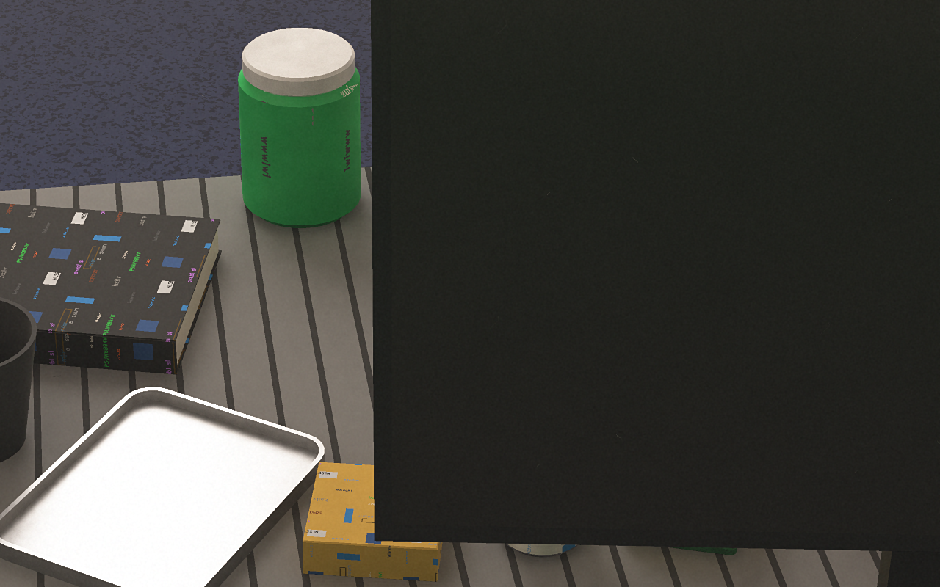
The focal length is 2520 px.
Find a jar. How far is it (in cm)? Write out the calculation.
Pixel: (299, 128)
Endpoints: (298, 28), (301, 227)
Span in pixels = sqrt((301 - 298)**2 + (227 - 28)**2) = 199 px
True span ~ 14.1 cm
Distance from the camera = focal length * true span / span in pixels = 2520 * 14.1 / 199 = 178.6 cm
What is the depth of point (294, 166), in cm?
175.4
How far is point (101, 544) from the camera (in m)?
1.49
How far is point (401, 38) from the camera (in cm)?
111.5
